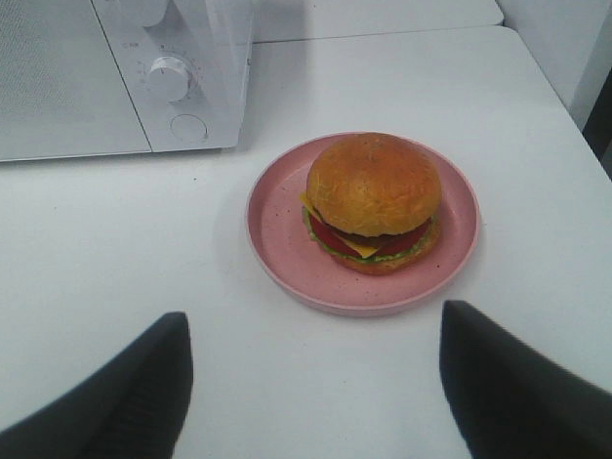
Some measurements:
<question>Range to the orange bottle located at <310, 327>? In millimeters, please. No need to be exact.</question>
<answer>This photo doesn't show any orange bottle.</answer>
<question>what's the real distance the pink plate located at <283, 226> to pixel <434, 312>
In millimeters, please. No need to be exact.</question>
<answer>154 millimeters</answer>
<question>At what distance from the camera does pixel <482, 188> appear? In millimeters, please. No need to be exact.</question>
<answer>486 millimeters</answer>
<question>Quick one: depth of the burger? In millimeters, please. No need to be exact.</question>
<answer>345 millimeters</answer>
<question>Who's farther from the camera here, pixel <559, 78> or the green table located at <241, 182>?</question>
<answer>The camera can't see the green table from here.</answer>
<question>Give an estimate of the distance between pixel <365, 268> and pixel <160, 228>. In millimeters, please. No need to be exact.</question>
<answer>210 millimeters</answer>
